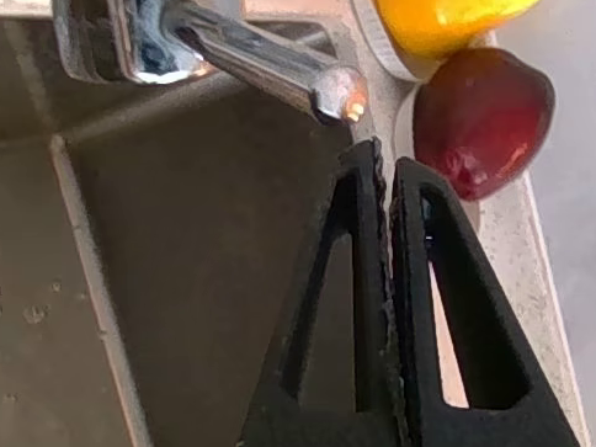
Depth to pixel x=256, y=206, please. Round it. 0.49 m
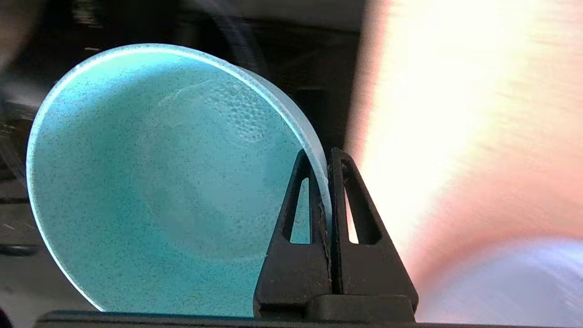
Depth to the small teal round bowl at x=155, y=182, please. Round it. 0.19 m
